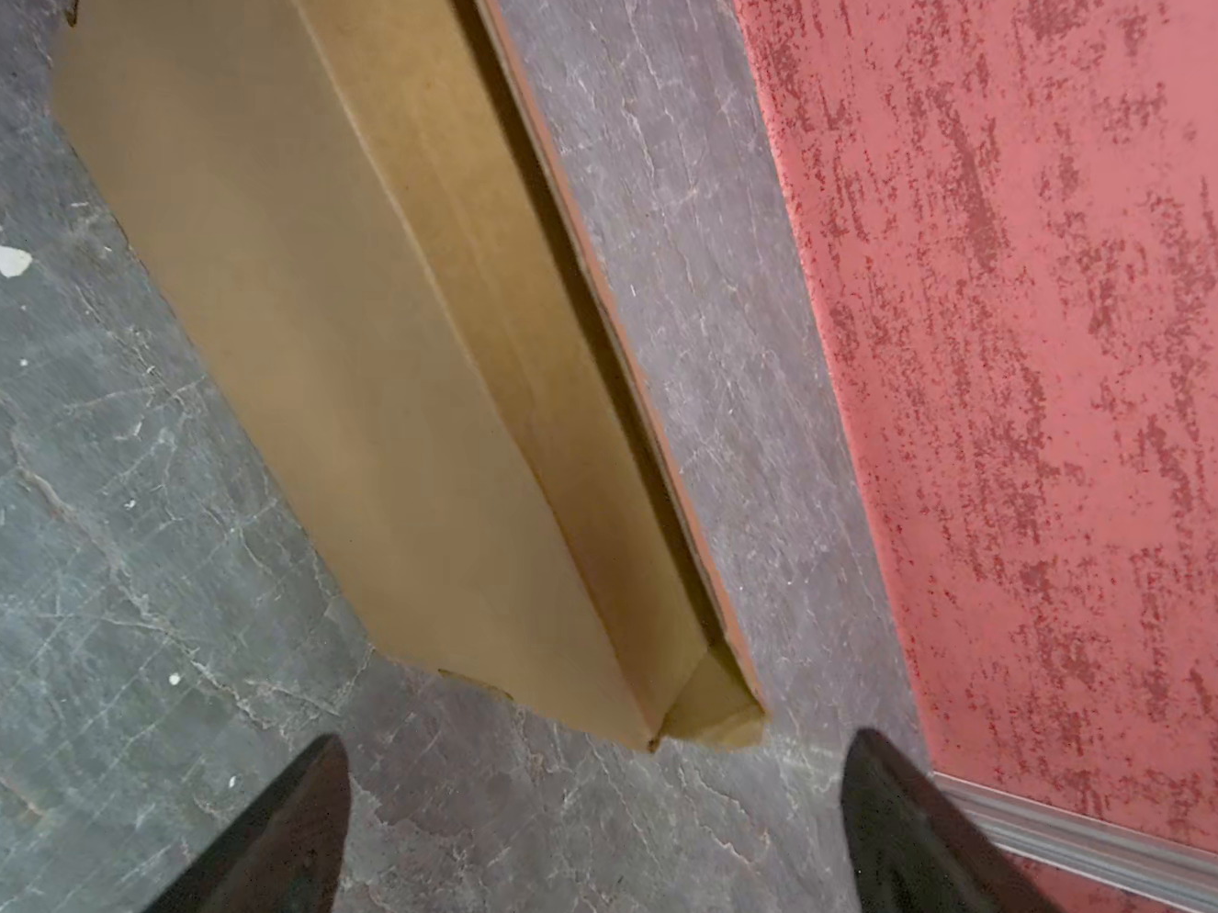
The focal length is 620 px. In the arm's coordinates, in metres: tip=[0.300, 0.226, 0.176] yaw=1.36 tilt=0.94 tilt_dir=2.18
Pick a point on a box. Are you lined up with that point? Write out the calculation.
Box: pixel (294, 118)
Going straight down, the gripper lands at: (251, 635)
Error right in the image ≈ -0.036 m, ignoring height (the point only appears right of the landing spot because of the viewpoint)
Error up in the image ≈ 0.103 m
Image right, in the arm's axes = (cos(yaw), sin(yaw)) = (cos(1.36), sin(1.36)) = (0.209, 0.978)
Image up, in the arm's axes = (-sin(yaw), cos(yaw)) = (-0.978, 0.209)
Move = error right × image right + error up × image up = -0.036 × (0.209, 0.978) + 0.103 × (-0.978, 0.209) = (-0.108, -0.014) m
Target = tip + move = (0.300, 0.226) + (-0.108, -0.014) = (0.192, 0.212) m
Distance to move = √((-0.108)² + (-0.014)²) = 0.109 m
Lined up (within 0.02 m)? 0.109 ≥ 0.02, so no
